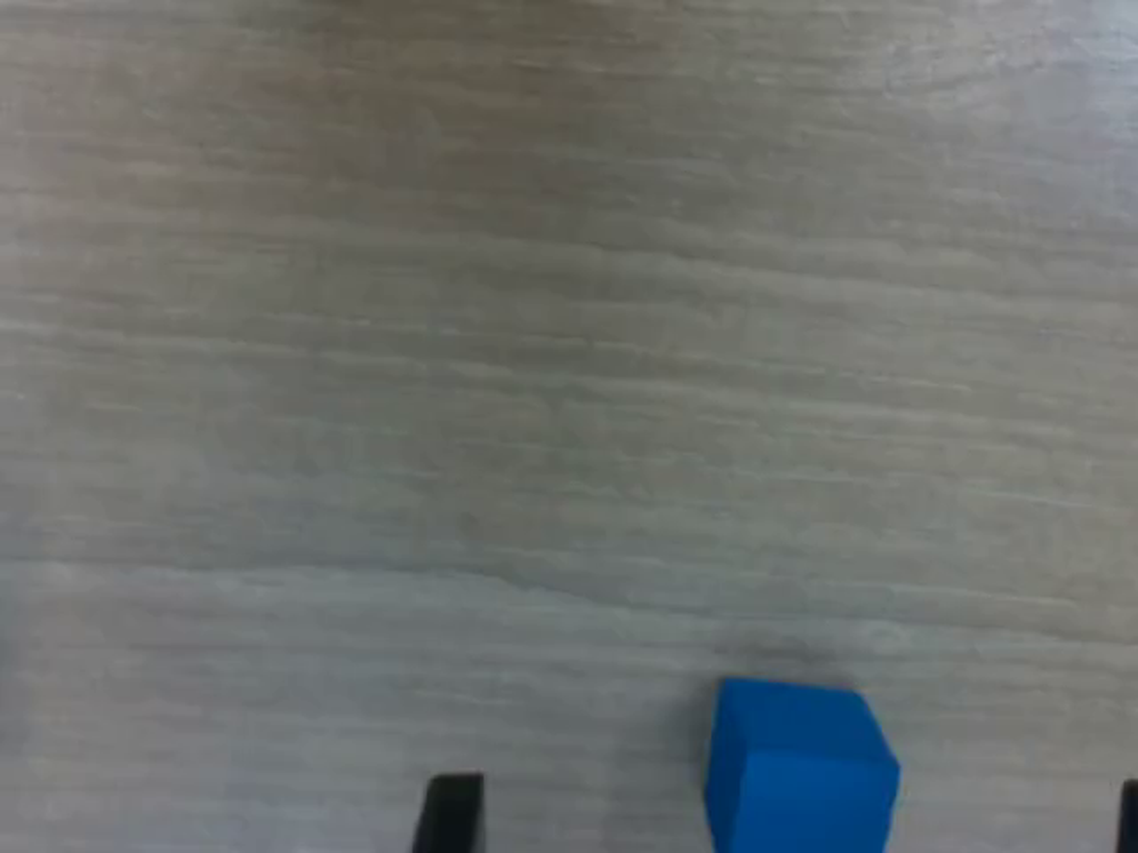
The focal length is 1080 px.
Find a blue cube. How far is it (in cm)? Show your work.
Location: (804, 772)
Endpoints: (710, 765), (898, 765)
Size in pixels = 898 - 710 = 188 px
Real size ≈ 3.3 cm
Distance = focal length · real size / size in pixels = 1080 · 3.3 / 188 = 19.0 cm
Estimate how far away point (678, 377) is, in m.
0.18
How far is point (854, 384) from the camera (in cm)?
18.5
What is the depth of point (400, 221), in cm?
17.6
